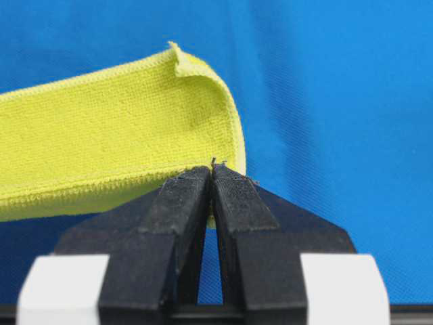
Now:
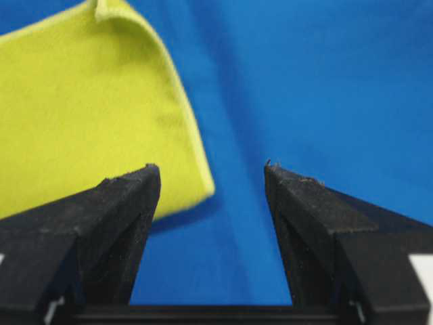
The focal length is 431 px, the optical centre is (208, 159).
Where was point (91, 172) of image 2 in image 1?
hidden
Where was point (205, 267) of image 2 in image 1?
out of view
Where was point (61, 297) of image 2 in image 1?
on the gripper
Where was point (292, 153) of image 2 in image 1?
hidden
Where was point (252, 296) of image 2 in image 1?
out of view
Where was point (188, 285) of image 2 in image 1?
out of view
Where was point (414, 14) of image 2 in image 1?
out of view
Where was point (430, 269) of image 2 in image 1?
on the gripper
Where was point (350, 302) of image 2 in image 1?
on the gripper
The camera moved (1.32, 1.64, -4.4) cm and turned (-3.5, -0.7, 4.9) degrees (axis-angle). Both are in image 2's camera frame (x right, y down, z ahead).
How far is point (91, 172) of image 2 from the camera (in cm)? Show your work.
Match in image 1: hidden, so can't triangulate
Depth ≈ 24.2 cm
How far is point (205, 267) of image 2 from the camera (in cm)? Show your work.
Match in image 1: out of view, so can't triangulate
Depth ≈ 23.5 cm
